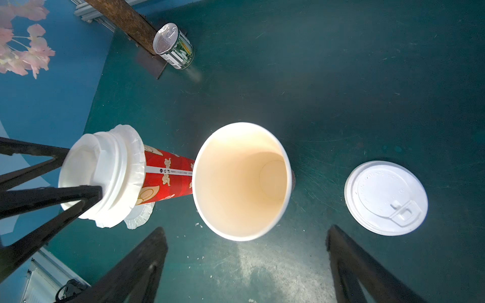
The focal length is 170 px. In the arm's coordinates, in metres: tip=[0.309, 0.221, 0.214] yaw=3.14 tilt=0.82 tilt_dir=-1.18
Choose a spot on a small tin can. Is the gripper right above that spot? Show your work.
Small tin can: pixel (172, 45)
Where the gripper would land: (260, 228)
Gap right in the picture ≈ -0.225 m
Gap up in the picture ≈ 0.321 m
Picture right, in the arm's axes = (cos(yaw), sin(yaw)) = (cos(3.14), sin(3.14)) = (-1.000, 0.002)
Picture up, in the arm's axes = (-sin(yaw), cos(yaw)) = (-0.002, -1.000)
Move = gap right × picture right + gap up × picture up = -0.225 × (-1.000, 0.002) + 0.321 × (-0.002, -1.000) = (0.224, -0.321) m
Goal = tip + move = (0.309, 0.221) + (0.224, -0.321) = (0.533, -0.100) m
Distance to move = √(0.224² + (-0.321)²) = 0.391 m
Lined up (within 0.02 m)? 0.391 ≥ 0.02, so no
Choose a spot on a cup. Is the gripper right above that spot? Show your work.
Cup: pixel (223, 169)
Where the gripper would land: (260, 228)
Gap right in the picture ≈ -0.050 m
Gap up in the picture ≈ 0.047 m
Picture right, in the arm's axes = (cos(yaw), sin(yaw)) = (cos(3.14), sin(3.14)) = (-1.000, 0.002)
Picture up, in the arm's axes = (-sin(yaw), cos(yaw)) = (-0.002, -1.000)
Move = gap right × picture right + gap up × picture up = -0.050 × (-1.000, 0.002) + 0.047 × (-0.002, -1.000) = (0.050, -0.047) m
Goal = tip + move = (0.309, 0.221) + (0.050, -0.047) = (0.359, 0.174) m
Distance to move = √(0.050² + (-0.047)²) = 0.069 m
Lined up (within 0.02 m)? 0.069 ≥ 0.02, so no
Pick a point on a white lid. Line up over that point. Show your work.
White lid: pixel (386, 199)
Where the gripper would land: (260, 228)
Gap right in the picture ≈ 0.126 m
Gap up in the picture ≈ 0.018 m
Picture right, in the arm's axes = (cos(yaw), sin(yaw)) = (cos(3.14), sin(3.14)) = (-1.000, 0.002)
Picture up, in the arm's axes = (-sin(yaw), cos(yaw)) = (-0.002, -1.000)
Move = gap right × picture right + gap up × picture up = 0.126 × (-1.000, 0.002) + 0.018 × (-0.002, -1.000) = (-0.126, -0.018) m
Goal = tip + move = (0.309, 0.221) + (-0.126, -0.018) = (0.183, 0.203) m
Distance to move = √((-0.126)² + (-0.018)²) = 0.127 m
Lined up before moving (within 0.02 m)? 0.127 ≥ 0.02, so no
